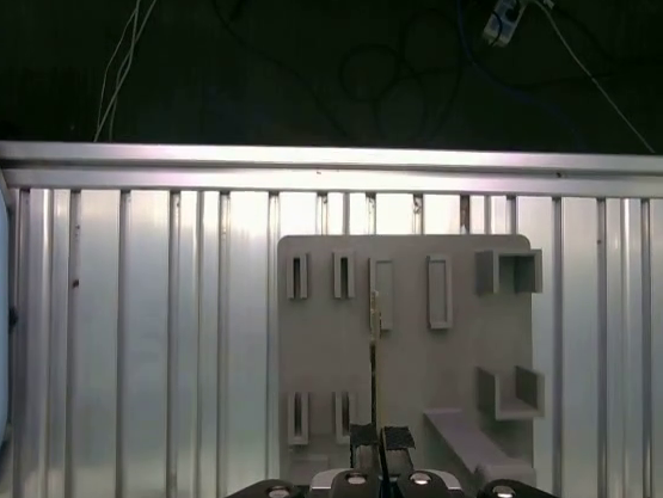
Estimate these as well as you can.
Operator: Looking at this photo, what's the depth of point (564, 54)?
Robot: The distance between the lens and point (564, 54) is 127.0 centimetres.
Operator: Work out how far point (300, 71) is from point (502, 343).
Robot: The segment joining point (300, 71) and point (502, 343) has a length of 104.2 centimetres.
Operator: What distance separates point (591, 461) from the camera?
Robot: The depth of point (591, 461) is 38.3 centimetres.
